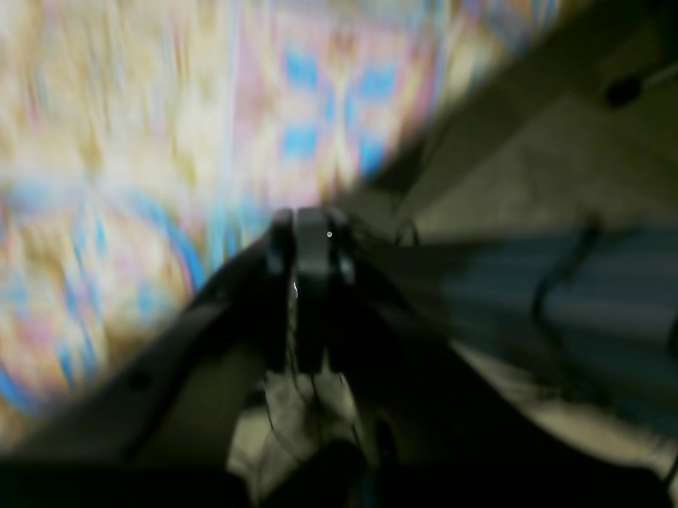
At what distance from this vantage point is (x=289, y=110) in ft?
0.498

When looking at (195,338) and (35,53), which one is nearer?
(195,338)

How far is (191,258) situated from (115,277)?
0.090ft

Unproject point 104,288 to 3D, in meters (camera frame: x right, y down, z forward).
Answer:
(-0.085, 0.013, 0.133)

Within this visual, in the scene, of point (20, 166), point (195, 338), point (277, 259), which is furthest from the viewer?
point (20, 166)

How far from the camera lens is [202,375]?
6.5cm

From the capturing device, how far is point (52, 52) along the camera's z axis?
134 millimetres

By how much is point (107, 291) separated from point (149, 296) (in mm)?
15

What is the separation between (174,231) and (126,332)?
0.134 feet

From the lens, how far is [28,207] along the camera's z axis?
0.128 m

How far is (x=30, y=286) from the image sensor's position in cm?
12.7

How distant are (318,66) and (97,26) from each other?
3.34 inches

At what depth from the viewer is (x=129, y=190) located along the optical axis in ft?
0.449

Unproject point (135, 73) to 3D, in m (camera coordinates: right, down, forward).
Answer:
(-0.077, -0.069, 0.140)

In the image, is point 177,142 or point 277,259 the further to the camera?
point 177,142

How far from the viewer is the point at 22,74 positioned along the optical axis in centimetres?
13.1

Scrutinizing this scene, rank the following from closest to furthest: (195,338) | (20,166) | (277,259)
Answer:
(195,338) → (277,259) → (20,166)

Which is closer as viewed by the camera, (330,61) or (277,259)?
(277,259)

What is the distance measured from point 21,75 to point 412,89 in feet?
0.492

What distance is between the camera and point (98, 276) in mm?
132

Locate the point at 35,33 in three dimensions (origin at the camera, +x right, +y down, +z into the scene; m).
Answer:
(-0.112, -0.082, 0.133)

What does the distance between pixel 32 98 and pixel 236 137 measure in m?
0.075

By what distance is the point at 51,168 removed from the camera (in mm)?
131
